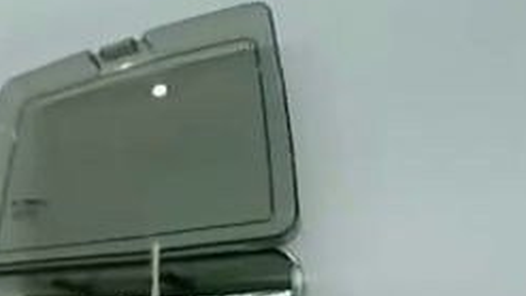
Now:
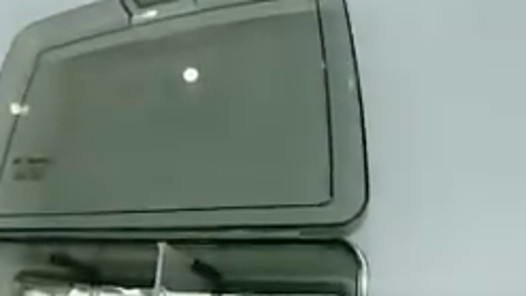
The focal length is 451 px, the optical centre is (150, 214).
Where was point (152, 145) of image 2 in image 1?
[126, 182]
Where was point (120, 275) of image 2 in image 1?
[111, 292]
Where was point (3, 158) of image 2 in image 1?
[2, 201]
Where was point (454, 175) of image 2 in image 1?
[383, 180]
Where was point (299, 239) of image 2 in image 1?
[245, 251]
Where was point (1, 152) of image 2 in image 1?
out of view
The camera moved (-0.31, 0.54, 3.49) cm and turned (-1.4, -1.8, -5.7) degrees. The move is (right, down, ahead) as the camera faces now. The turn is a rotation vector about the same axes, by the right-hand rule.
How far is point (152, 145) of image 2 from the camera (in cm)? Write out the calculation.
Match in image 1: (126, 182)
Lens distortion: small
Without the rotation = (126, 182) rotated by (1.4, 1.8, 5.7) degrees = (144, 169)
Disparity in y = 169 - 145 = 24 px
Pixels from centre = 169 - 214 = -45 px
Depth = (focal length * move down - pixels from centre * move ahead) / disparity = (451 * 0.54 - (-45) * 3.49) / 24 = (243.54 - (-157.05)) / 24 = 400.59 / 24 = 16.7 cm
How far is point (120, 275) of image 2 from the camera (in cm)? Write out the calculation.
Match in image 1: (111, 292)
Lens distortion: small
Without the rotation = (111, 292) rotated by (1.4, 1.8, 5.7) degrees = (118, 277)
Disparity in x = 118 - 120 = -2 px, too small to triangulate
Depth by eye ~ 17.3 cm
